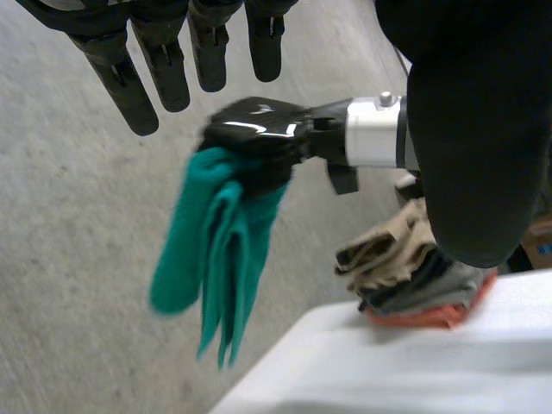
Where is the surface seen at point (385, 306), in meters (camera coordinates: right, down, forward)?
(0.201, 0.180, 0.628)

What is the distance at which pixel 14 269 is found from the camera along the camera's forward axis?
0.551m

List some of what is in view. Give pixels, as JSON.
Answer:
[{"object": "towel", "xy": [216, 249]}]

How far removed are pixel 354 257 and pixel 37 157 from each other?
63.0cm

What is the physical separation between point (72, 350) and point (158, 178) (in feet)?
1.276

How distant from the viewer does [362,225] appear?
140.4 cm

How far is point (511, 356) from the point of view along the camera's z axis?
1.543 ft

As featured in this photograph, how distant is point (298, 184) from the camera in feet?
3.853

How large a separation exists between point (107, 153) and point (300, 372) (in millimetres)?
613

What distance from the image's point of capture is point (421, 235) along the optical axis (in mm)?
586

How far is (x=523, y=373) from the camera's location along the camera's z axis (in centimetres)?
43.3

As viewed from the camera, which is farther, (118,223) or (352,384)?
(118,223)

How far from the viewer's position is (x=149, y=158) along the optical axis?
2.597 ft

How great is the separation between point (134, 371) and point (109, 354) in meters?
0.060

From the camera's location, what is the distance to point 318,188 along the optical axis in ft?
4.116

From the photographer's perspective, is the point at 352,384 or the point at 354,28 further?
the point at 354,28

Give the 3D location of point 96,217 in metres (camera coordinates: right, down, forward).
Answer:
(-0.358, 0.016, 0.667)

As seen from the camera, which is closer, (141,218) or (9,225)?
(9,225)
